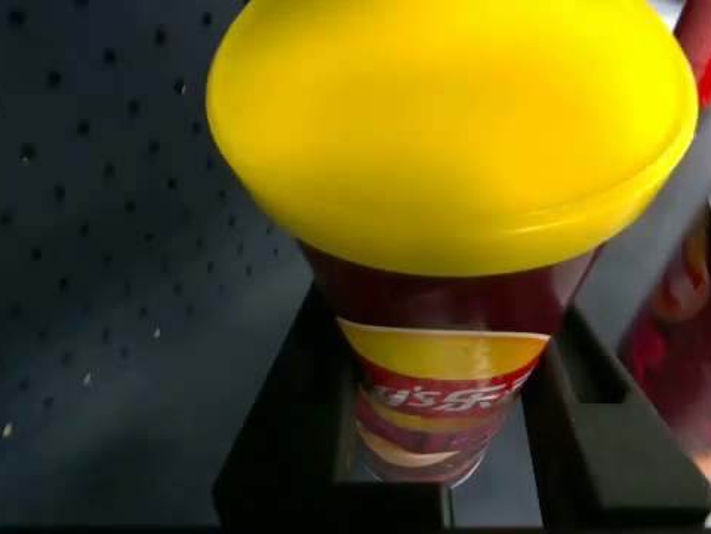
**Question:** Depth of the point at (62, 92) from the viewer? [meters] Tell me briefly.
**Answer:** The distance from the camera to the point at (62, 92) is 0.245 m.

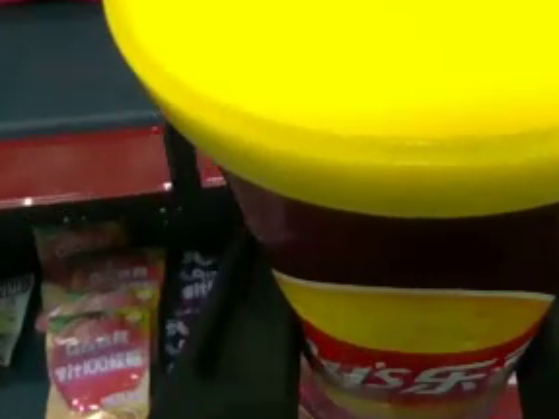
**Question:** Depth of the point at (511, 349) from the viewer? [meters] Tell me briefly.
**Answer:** The distance from the camera to the point at (511, 349) is 0.080 m.

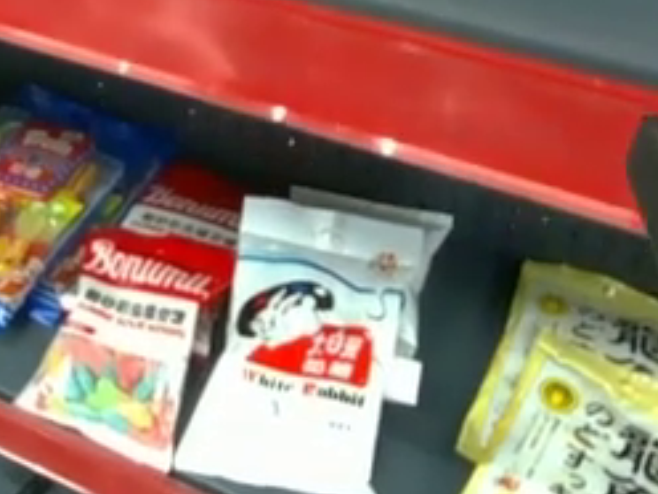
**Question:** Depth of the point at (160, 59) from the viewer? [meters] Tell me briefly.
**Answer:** The distance from the camera to the point at (160, 59) is 0.305 m.

